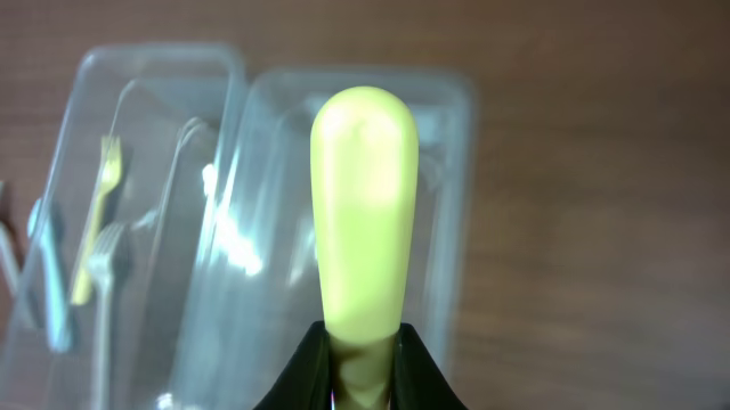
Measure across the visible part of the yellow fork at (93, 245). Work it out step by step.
True span ≈ 16.2 cm
Opposite edges: (82, 304), (115, 137)
Span in pixels = √((115 − 82)² + (304 − 137)²) = 170 px
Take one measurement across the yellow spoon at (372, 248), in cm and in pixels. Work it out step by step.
True span ≈ 2.1 cm
Opposite edges: (316, 248), (408, 248)
Span in pixels = 408 − 316 = 92 px
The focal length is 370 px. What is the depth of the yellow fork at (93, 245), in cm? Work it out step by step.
Distance from the camera = focal length × true span ÷ span in pixels = 370 × 16.2 ÷ 170 = 35.3 cm
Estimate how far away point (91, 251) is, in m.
0.345
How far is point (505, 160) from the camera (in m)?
0.280
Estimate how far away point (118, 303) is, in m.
0.331
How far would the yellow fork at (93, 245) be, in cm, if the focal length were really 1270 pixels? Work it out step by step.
Distance from the camera = focal length × true span ÷ span in pixels = 1270 × 16.2 ÷ 170 = 121.0 cm
